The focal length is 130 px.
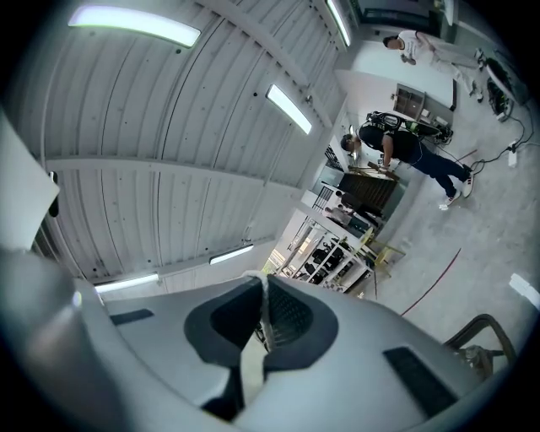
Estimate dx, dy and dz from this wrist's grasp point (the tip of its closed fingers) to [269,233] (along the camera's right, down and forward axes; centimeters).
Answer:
(6.7, 63.1, 404.8)

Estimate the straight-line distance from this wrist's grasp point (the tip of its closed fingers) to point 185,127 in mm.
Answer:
1786

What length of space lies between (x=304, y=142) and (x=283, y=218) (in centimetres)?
229.4

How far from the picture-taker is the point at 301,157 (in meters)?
3.06

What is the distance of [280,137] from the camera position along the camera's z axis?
223.9cm

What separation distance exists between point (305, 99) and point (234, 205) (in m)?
2.35

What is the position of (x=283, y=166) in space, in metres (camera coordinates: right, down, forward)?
(0.350, -1.053, 2.795)

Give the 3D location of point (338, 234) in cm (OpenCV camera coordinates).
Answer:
(182.8, 55.5, 299.8)

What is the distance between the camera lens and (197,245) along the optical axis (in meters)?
2.33

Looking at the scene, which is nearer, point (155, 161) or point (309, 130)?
point (155, 161)

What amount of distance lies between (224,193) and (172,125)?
1309 mm

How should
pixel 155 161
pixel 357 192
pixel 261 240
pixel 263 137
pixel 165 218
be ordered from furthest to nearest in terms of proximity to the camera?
1. pixel 357 192
2. pixel 261 240
3. pixel 263 137
4. pixel 165 218
5. pixel 155 161

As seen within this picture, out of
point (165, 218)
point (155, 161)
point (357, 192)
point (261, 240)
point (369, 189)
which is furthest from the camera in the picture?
point (357, 192)

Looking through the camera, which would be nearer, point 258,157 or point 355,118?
point 258,157

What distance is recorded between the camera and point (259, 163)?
7.514 ft

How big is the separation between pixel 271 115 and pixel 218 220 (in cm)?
213.8

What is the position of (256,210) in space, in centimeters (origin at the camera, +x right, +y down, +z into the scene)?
(-26.0, -5.1, 302.5)

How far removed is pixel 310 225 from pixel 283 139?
2.03 metres

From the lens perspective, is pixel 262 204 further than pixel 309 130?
Yes

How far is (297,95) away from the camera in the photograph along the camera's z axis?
73.23 inches

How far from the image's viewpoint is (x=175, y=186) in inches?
58.85

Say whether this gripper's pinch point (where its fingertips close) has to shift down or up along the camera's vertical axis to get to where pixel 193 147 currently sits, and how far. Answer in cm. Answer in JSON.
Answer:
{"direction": "up", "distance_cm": 88.9}

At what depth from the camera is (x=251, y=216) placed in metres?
3.02

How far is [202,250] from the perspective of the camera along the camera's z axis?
2.48 meters

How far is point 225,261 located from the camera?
129.09 inches

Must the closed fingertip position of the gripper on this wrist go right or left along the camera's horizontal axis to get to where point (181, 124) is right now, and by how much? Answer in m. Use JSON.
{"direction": "left", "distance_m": 0.988}

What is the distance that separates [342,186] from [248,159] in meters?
6.33
